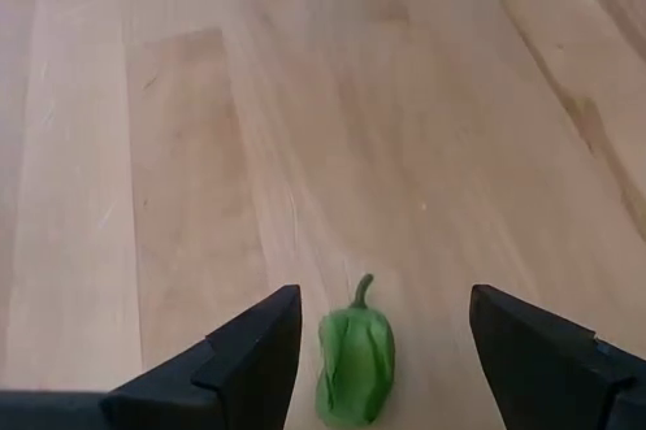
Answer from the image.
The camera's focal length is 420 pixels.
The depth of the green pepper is 121 mm.
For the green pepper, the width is 22 mm.
